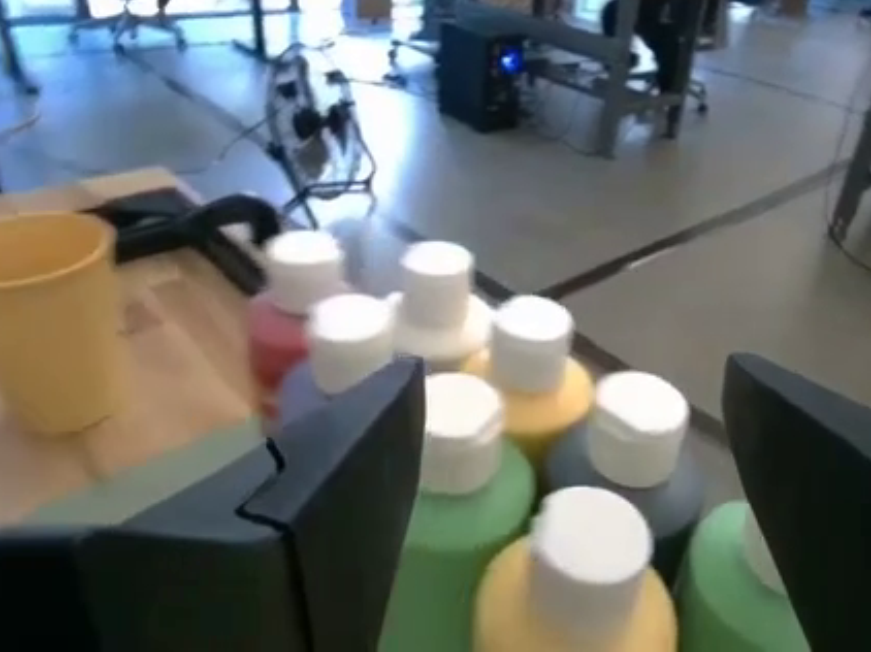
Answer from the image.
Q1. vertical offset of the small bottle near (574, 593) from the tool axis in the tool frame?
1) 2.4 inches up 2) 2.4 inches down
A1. 2)

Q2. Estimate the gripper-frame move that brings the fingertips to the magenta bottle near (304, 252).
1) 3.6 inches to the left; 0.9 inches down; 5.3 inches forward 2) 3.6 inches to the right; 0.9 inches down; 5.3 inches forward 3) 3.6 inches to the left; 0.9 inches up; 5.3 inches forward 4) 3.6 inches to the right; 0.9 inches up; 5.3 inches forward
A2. 1)

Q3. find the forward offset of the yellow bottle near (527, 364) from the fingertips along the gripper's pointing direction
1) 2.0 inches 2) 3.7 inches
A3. 2)

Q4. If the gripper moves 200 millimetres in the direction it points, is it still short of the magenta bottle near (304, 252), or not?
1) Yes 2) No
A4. 2)

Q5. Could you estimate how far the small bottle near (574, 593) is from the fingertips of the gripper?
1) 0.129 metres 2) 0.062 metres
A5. 2)

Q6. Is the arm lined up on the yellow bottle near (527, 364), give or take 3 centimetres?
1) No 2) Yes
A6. 1)

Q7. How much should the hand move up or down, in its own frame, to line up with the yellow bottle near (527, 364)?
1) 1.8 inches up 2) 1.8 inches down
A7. 2)

